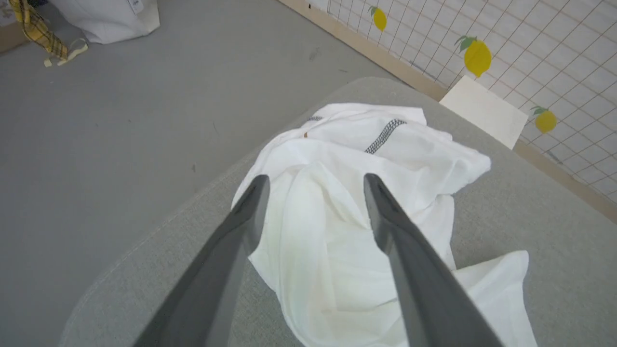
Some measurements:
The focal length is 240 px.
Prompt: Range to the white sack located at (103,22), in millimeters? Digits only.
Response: 839

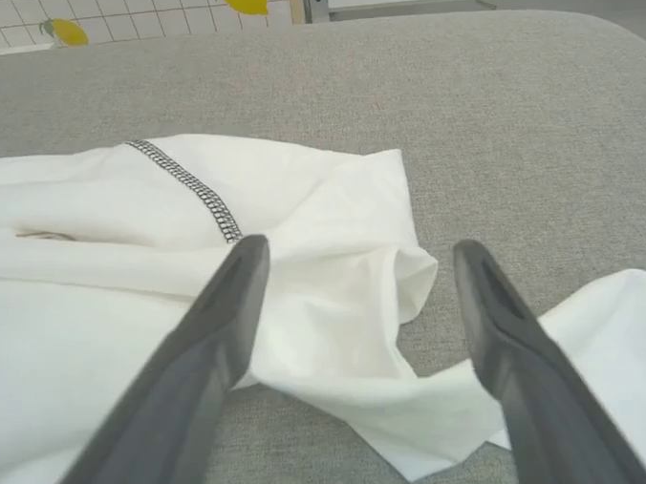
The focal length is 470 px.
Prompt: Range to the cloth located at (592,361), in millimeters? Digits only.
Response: 192

